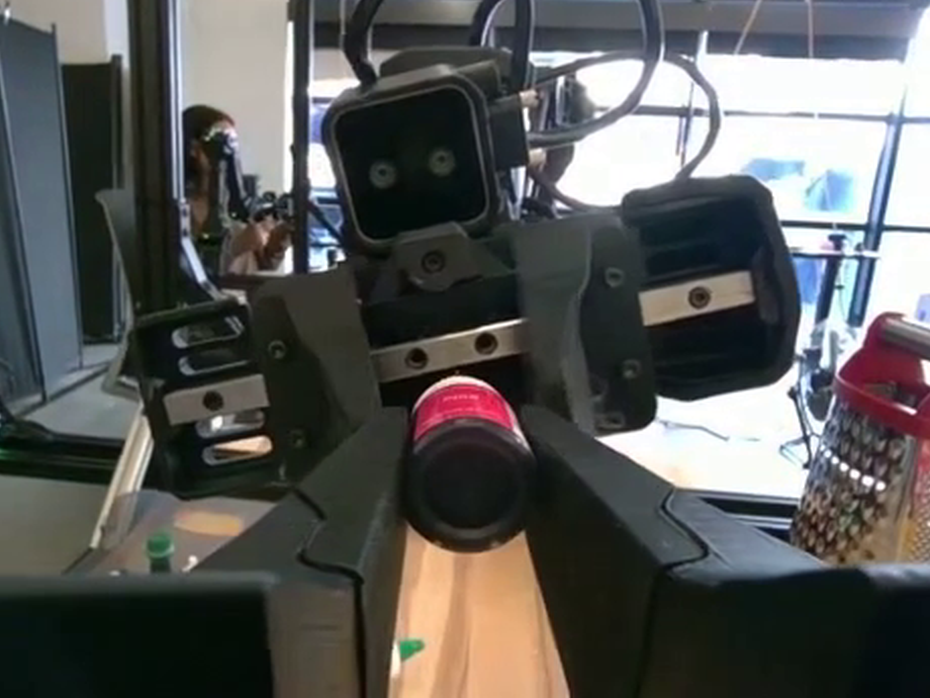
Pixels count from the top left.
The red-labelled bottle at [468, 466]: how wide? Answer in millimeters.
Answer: 17 mm
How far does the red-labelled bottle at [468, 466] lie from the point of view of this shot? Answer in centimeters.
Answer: 8.8 cm
